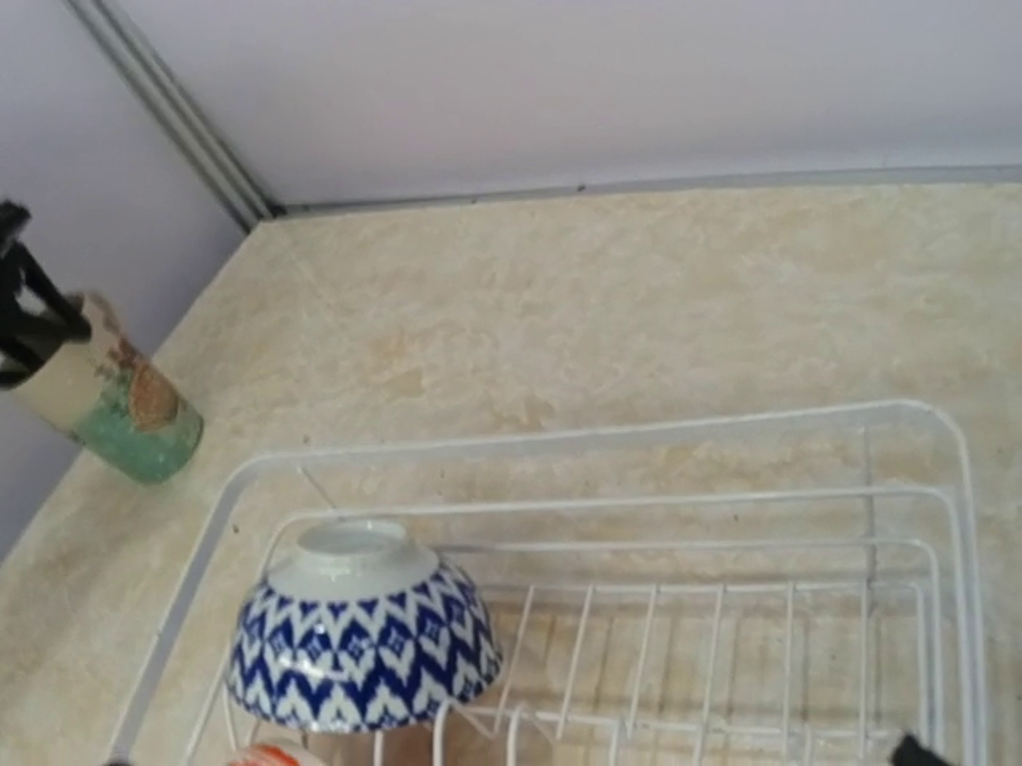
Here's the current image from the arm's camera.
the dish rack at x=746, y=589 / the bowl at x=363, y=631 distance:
17 centimetres
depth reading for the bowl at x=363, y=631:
28 centimetres
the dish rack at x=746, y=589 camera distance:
35 centimetres
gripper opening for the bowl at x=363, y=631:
10 centimetres
